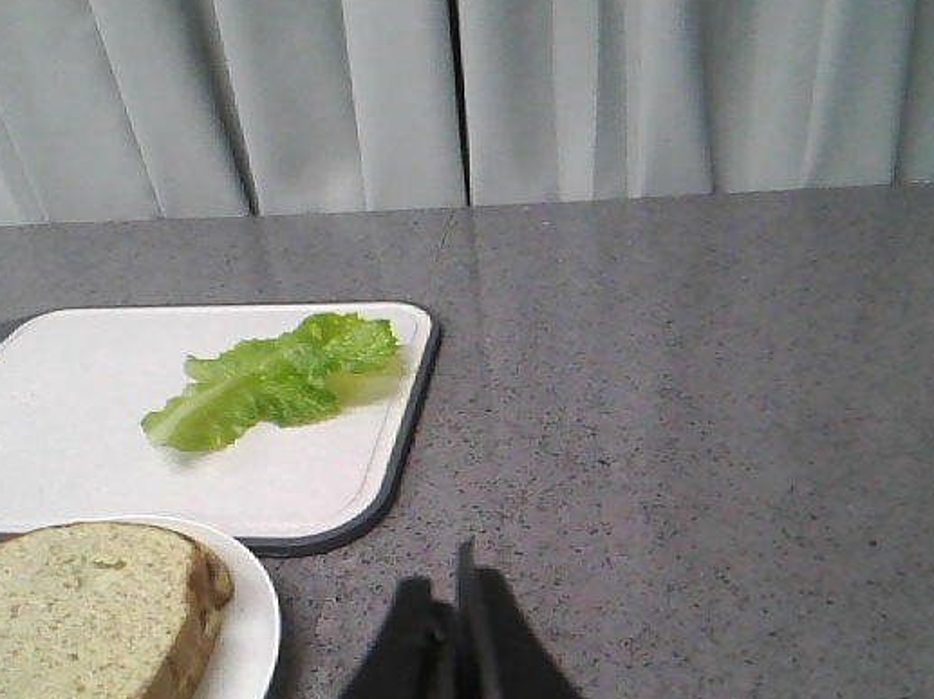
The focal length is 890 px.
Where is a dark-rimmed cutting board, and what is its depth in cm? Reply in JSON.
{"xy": [80, 439], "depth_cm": 51.2}
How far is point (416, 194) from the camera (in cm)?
77.0
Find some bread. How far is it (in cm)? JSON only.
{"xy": [33, 667], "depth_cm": 32.8}
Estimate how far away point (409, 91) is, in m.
0.72
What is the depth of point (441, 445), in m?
0.48
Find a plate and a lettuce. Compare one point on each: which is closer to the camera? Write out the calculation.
Plate: pixel (237, 667), depth ≈ 35.1 cm
Lettuce: pixel (280, 378), depth ≈ 51.5 cm
Comparison: 35.1 < 51.5
Closer: plate
